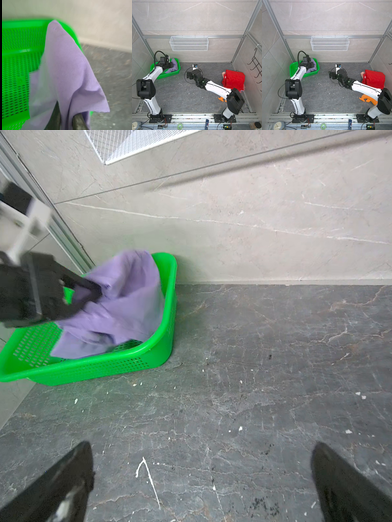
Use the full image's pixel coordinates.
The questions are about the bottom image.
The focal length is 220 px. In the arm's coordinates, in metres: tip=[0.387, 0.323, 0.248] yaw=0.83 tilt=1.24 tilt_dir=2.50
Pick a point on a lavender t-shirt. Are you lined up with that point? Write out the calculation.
Lavender t-shirt: pixel (127, 300)
Spot straight below the gripper: (256, 511)
Offset right in the picture ≈ -0.135 m
Offset up in the picture ≈ 0.223 m
Picture right, in the arm's axes = (cos(yaw), sin(yaw)) = (cos(0.83), sin(0.83)) = (0.675, 0.738)
Picture up, in the arm's axes = (-sin(yaw), cos(yaw)) = (-0.738, 0.675)
Move = offset right × picture right + offset up × picture up = -0.135 × (0.675, 0.738) + 0.223 × (-0.738, 0.675) = (-0.256, 0.051) m
Target = tip + move = (0.387, 0.323) + (-0.256, 0.051) = (0.131, 0.374) m
Length of the move = √((-0.256)² + 0.051²) = 0.261 m
Lined up (within 0.02 m)? 0.261 ≥ 0.02, so no
